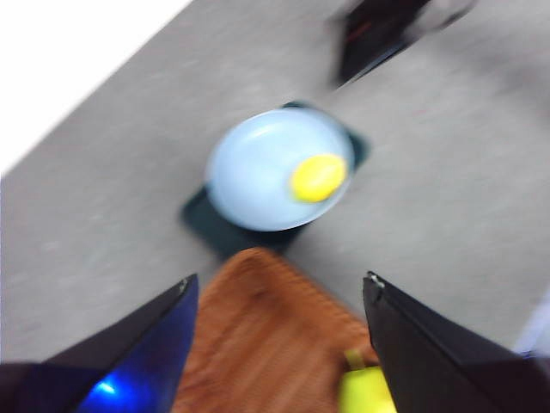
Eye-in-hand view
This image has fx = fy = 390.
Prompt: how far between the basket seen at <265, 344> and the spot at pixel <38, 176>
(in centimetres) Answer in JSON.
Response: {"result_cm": 51.7}

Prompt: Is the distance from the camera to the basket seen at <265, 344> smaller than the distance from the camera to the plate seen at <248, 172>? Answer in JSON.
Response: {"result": true}

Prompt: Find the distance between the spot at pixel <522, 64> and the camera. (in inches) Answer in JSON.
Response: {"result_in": 23.1}

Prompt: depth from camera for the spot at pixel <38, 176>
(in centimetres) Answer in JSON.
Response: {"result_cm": 69.5}

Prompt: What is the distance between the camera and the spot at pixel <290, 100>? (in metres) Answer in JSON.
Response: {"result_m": 0.651}

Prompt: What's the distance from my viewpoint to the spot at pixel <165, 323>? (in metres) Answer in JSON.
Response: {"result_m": 0.101}

